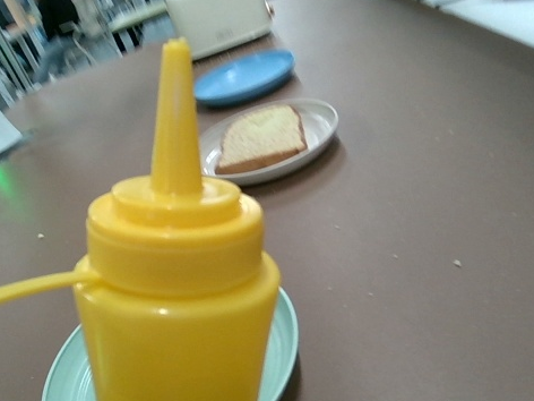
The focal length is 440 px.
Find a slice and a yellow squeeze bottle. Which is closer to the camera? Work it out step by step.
Slice: at (266, 136), depth ≈ 56.2 cm
Yellow squeeze bottle: at (175, 306), depth ≈ 7.7 cm
Depths: 7.7 < 56.2
Closer to the camera: yellow squeeze bottle
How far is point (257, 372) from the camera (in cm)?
9.2
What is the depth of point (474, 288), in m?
0.309
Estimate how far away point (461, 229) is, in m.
0.357
